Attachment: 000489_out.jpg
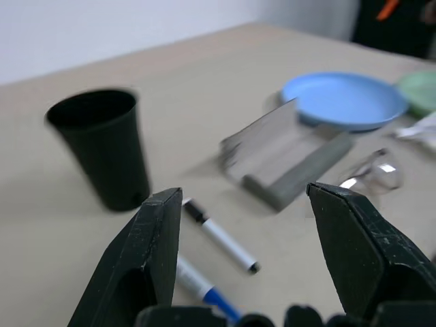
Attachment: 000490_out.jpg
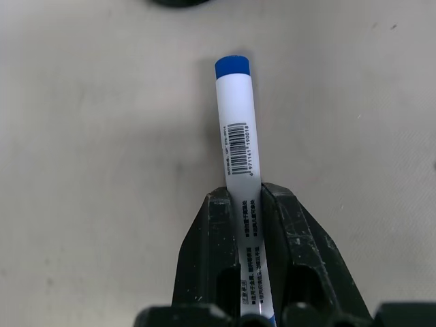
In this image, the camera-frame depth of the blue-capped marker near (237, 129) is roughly 3.8 in.
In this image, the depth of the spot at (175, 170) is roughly 4.5 in.
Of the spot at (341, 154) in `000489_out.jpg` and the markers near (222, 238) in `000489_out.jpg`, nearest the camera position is the markers near (222, 238) in `000489_out.jpg`.
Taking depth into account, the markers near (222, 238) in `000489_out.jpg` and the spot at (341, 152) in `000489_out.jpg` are 7.6 in apart.
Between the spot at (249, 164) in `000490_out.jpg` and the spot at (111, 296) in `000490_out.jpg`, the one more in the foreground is the spot at (249, 164) in `000490_out.jpg`.
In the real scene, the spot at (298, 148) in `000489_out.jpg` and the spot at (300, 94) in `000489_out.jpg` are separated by 6.2 in, point to point.
